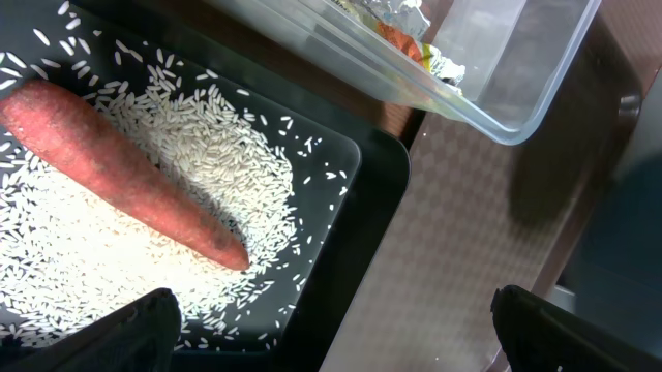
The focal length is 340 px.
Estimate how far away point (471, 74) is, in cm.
18.9
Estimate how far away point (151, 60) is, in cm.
15.7
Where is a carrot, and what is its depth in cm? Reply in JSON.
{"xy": [69, 135], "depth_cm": 12.9}
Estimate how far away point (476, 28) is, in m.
0.198
